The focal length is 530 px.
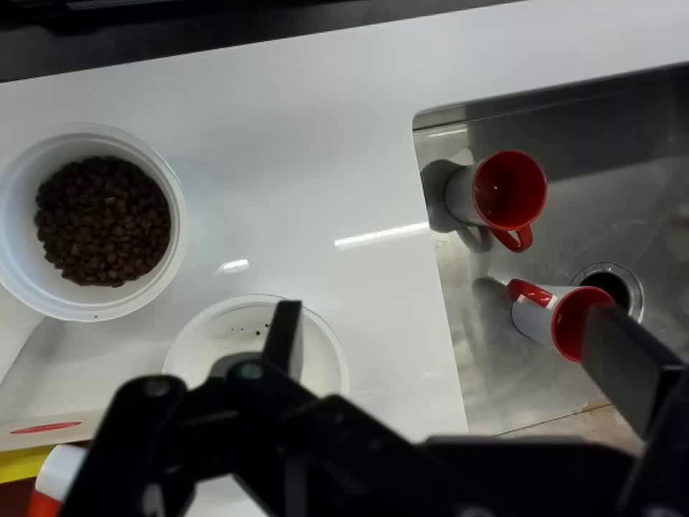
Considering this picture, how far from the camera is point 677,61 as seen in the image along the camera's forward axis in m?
0.532

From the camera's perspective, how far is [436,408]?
0.519m

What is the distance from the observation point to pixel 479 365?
0.655m

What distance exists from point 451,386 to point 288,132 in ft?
0.952

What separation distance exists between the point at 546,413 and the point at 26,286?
1.967 ft

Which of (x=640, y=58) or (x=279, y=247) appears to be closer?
(x=279, y=247)

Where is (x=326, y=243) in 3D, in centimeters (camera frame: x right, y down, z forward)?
(-1.7, -1.4, 49.2)

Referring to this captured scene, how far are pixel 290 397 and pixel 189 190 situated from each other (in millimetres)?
398

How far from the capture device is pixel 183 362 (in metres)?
0.448

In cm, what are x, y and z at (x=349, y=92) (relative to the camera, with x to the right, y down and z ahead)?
(0.4, -15.3, 48.5)

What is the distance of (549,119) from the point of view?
0.643 meters

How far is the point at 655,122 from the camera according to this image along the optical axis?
0.671m

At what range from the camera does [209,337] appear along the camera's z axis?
463 mm

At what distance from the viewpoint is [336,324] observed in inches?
19.61

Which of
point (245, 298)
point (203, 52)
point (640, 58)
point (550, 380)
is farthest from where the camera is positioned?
point (550, 380)

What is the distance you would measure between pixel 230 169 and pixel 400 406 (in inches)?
10.91

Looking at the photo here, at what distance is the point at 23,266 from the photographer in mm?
448

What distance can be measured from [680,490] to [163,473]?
78 mm

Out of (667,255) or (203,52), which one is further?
(667,255)

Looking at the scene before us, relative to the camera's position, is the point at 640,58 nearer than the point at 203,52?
No

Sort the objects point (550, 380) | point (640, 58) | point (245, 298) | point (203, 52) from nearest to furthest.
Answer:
point (245, 298)
point (203, 52)
point (640, 58)
point (550, 380)

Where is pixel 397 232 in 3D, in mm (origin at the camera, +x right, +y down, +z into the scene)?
(51, -25, 501)

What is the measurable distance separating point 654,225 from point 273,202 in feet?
1.655
